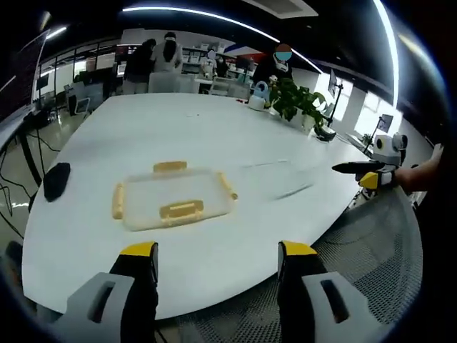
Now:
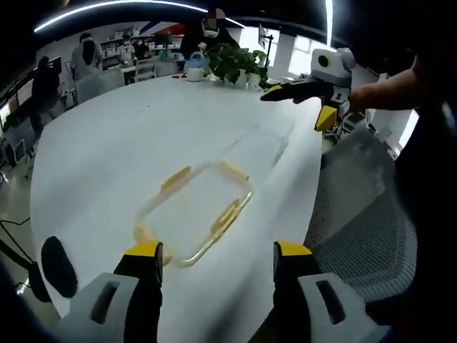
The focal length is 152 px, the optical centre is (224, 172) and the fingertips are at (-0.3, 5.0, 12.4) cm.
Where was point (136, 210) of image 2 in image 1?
[128, 175]
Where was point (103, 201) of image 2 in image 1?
[114, 160]
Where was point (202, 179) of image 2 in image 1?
[194, 179]
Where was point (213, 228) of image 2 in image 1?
[161, 210]
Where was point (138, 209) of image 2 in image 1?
[129, 175]
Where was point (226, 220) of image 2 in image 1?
[179, 213]
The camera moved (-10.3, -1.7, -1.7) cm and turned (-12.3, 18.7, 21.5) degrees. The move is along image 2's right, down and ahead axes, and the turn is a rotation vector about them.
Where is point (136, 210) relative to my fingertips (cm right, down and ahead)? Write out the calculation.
In image 1: (128, 175)
Lens distortion: noticeable, but triangulation still works here
Corrected for the turn = (128, 175) rotated by (12.3, -18.7, -21.5) degrees = (44, 196)
Parallax in x = 44 − 136 = -92 px
Pixels from centre = 44 − 224 = -180 px
Depth = (focal length × move right − pixels from centre × move ahead) ÷ parallax = (152 × (-10.3) − (-180) × (-1.7)) ÷ (-92) = (-1565.6 − 306) ÷ (-92) = -1871.6 ÷ (-92) = 20.3 cm
Right of the camera ≈ -13.8 cm
Down from the camera ≈ 5.9 cm
Offset = (right, down, depth) − fingertips = (-13.8, 5.9, 20.3) − (-0.3, 5.0, 12.4) = (-13.5, 0.9, 7.9) cm
If I closed now, would that point be between the fingertips? no
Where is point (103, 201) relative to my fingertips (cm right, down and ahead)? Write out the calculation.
In image 1: (114, 160)
Lens distortion: too large to triangulate
Estimated depth ≈ 19.2 cm
Right of the camera ≈ -20.3 cm
Down from the camera ≈ 4.9 cm
Offset = (right, down, depth) − fingertips = (-20.3, 4.9, 19.2) − (-0.3, 5.0, 12.4) = (-20.0, -0.1, 6.8) cm
If I closed now, would that point be between the fingertips? no
